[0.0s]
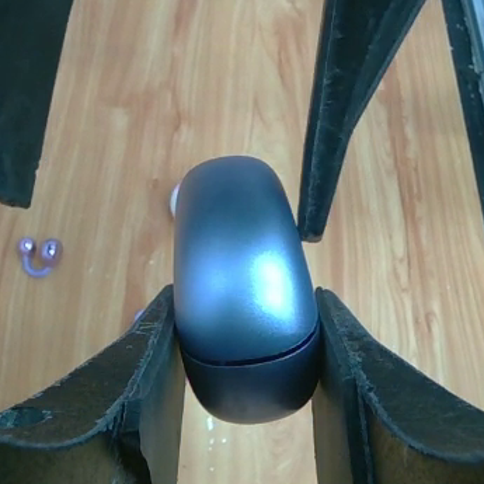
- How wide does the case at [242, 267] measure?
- 1.0 inches
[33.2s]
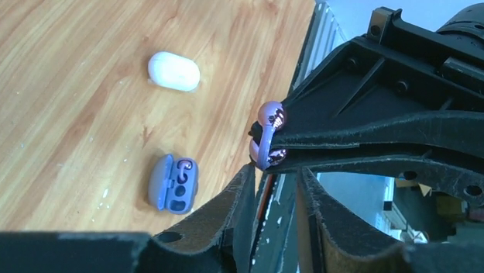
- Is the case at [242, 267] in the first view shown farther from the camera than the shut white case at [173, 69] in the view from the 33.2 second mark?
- no
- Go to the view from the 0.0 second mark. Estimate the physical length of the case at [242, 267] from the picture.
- 2.2 inches
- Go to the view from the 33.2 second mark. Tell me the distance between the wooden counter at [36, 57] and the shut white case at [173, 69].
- 5.1 inches
